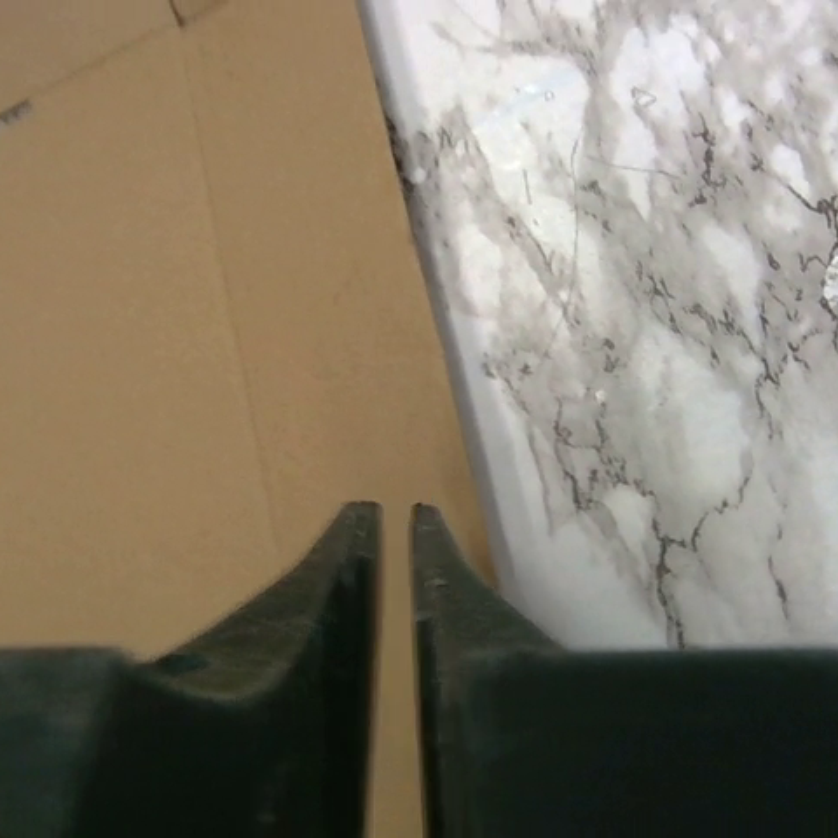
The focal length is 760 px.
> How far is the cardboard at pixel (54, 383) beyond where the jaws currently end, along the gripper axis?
8.2 centimeters.
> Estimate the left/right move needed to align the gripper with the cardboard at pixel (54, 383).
Left: 11.1 centimeters.
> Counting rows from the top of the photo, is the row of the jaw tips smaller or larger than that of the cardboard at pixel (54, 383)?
Larger.
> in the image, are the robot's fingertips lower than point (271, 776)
No.
